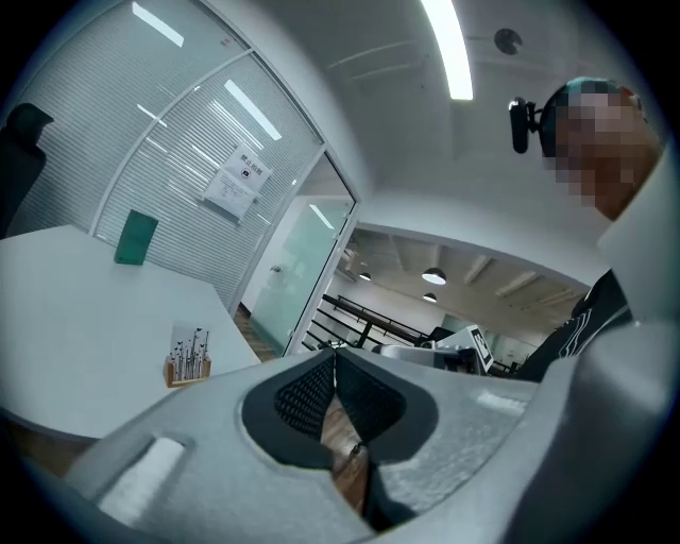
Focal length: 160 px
**Question:** How far is pixel 327,171 away from pixel 252,324 in meters?
**Answer:** Approx. 2.50 meters

**Question:** Find the depth of pixel 353,203. (in meters)
**Answer:** Approx. 2.21 meters

**Question:** What distance separates pixel 402,321 from the camera in meters?
**Answer:** Approx. 5.94 meters

**Question:** Camera distance of pixel 389,308 in meters?
**Answer:** Approx. 6.28 meters

**Question:** how about pixel 252,324, is it farther than 5 meters from the camera
**Answer:** No

**Question:** Quick check: how far is pixel 353,203 from pixel 363,267 in meters?
**Answer:** Approx. 4.80 meters

**Question:** Which has the lower depth value, pixel 327,171 or pixel 364,169?
**Answer:** Pixel 327,171

